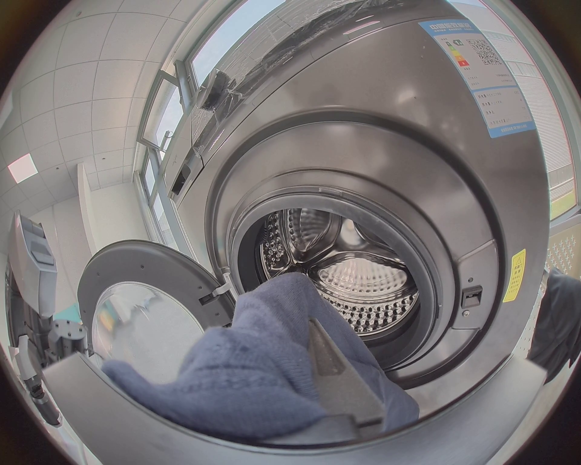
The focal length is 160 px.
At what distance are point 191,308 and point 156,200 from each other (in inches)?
131.04

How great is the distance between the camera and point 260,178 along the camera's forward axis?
183mm

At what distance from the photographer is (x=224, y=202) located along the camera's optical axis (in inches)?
9.16

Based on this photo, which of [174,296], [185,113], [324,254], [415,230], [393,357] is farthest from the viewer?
[185,113]

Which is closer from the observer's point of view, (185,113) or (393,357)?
(393,357)

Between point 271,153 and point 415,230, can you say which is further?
point 271,153

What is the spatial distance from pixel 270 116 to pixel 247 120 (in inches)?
1.28

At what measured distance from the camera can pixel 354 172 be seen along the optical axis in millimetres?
126

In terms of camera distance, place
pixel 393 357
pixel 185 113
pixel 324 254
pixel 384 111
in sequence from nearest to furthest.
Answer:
pixel 384 111 < pixel 393 357 < pixel 324 254 < pixel 185 113

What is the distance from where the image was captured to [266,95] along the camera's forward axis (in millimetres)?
127

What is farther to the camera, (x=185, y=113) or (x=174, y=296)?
(x=185, y=113)

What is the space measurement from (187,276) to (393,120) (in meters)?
0.371

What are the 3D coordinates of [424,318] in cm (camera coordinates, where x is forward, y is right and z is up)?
(12.1, 14.2, -9.2)

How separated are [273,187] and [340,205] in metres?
0.080

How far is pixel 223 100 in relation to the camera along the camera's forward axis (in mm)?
148

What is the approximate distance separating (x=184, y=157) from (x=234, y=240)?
17.5 cm

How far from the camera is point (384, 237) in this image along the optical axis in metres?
0.123

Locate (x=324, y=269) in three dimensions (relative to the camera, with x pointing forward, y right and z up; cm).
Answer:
(54.4, 12.3, -13.1)

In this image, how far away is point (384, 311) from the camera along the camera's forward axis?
396 mm

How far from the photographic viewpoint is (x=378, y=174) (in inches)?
4.54

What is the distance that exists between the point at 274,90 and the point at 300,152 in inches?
2.74

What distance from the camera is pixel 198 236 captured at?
312mm

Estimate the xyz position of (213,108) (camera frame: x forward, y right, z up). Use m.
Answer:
(0.160, -0.100, 0.162)
